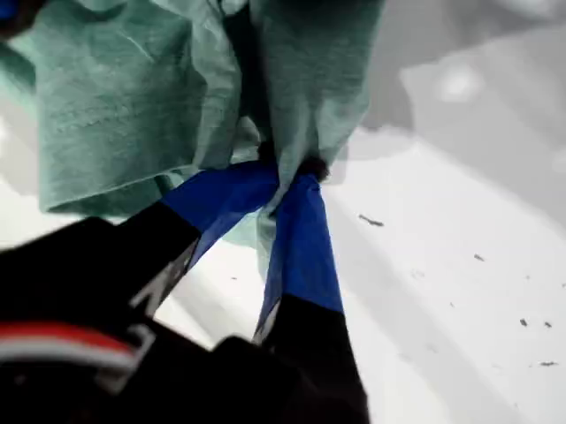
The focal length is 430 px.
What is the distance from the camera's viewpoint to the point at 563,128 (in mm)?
129

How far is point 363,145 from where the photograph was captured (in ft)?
0.544

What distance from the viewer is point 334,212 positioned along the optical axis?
19.1cm
